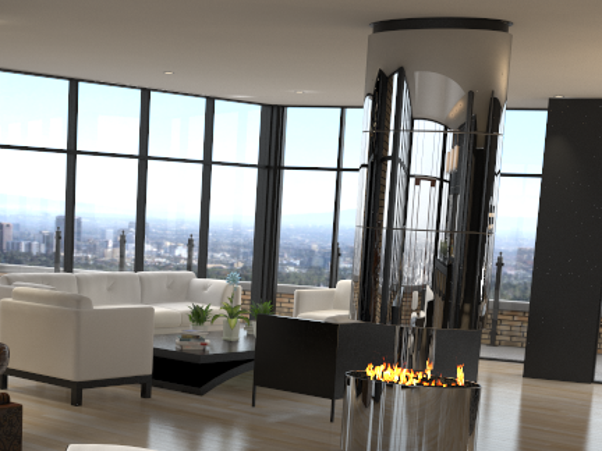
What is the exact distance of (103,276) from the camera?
12278mm

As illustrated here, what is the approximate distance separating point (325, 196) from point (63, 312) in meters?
5.67

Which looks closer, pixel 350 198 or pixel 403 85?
pixel 403 85

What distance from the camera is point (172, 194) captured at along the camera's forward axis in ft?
44.1

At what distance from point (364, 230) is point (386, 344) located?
2026mm

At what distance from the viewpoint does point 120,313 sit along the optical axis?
957 cm

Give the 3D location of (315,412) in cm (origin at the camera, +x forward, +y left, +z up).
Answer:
(964, -12, -147)

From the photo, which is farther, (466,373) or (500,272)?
(500,272)

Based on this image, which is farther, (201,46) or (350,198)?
(350,198)

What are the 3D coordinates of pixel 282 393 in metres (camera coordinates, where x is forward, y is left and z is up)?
(10.56, 0.16, -1.44)

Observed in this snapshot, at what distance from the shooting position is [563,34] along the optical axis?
26.9 ft

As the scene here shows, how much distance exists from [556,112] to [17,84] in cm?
518

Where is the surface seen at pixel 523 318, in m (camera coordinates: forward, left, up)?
(13.84, -2.43, -1.03)

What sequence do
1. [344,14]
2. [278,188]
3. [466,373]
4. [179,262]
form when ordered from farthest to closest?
[278,188] → [179,262] → [466,373] → [344,14]

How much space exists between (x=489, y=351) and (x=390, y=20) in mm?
6852

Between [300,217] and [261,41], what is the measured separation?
226 inches

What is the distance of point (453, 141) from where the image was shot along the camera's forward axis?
7.65 meters

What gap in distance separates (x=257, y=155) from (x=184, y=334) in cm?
446

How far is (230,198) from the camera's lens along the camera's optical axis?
1419cm

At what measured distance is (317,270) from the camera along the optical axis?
14.6m

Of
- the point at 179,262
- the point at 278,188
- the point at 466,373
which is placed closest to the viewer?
the point at 466,373

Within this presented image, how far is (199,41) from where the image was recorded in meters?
9.12

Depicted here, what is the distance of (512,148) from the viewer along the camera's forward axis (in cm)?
1390
